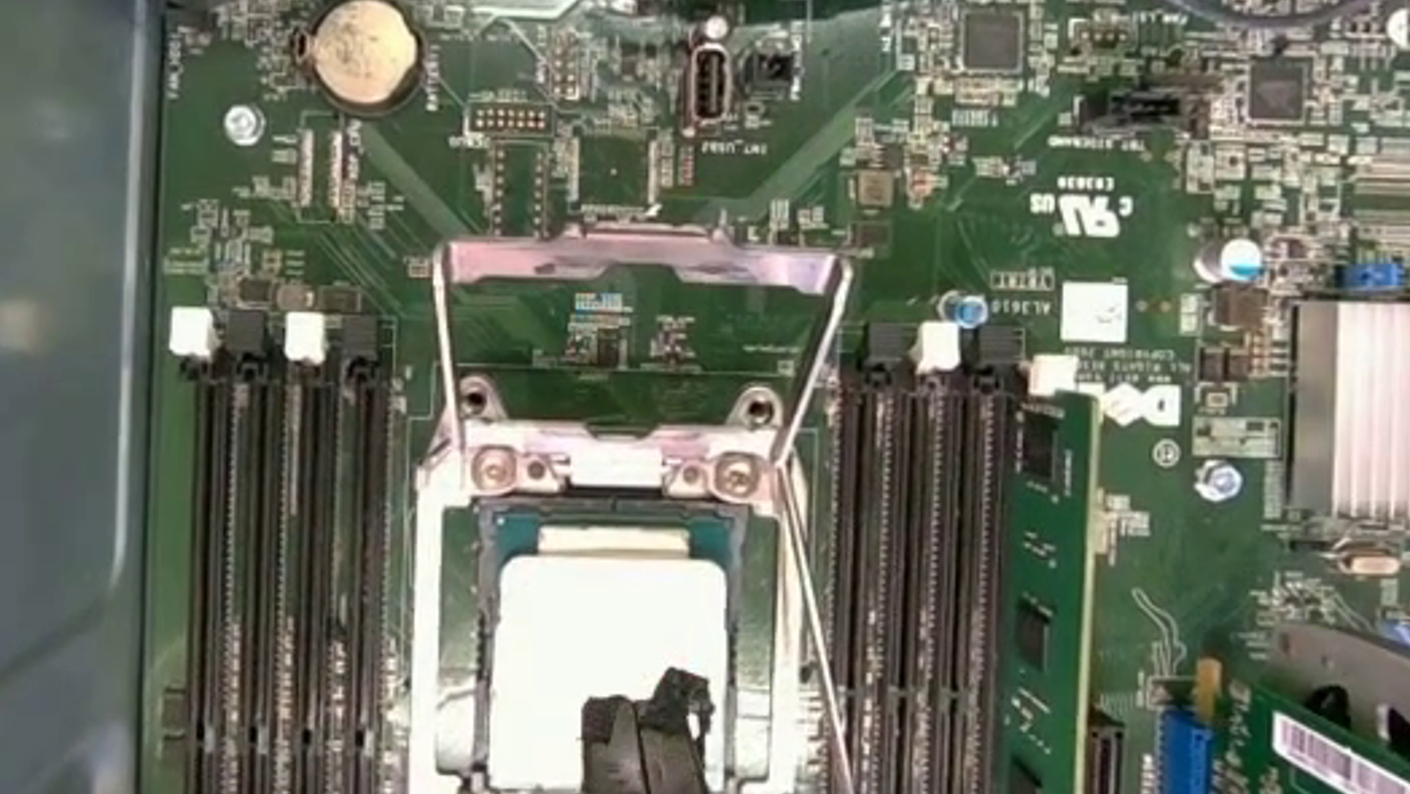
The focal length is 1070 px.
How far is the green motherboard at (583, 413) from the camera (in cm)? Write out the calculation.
Actual span ≈ 22.7 cm
Endpoints: (155, 412), (1293, 415)
Span in the image = √((1293 − 155)² + (415 − 412)²) = 1138 px
Distance from the camera = focal length × actual span / span in the image = 1070 × 22.7 / 1138 = 21.3 cm
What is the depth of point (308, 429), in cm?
20.5
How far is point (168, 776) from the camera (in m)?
0.21
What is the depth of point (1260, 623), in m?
0.21
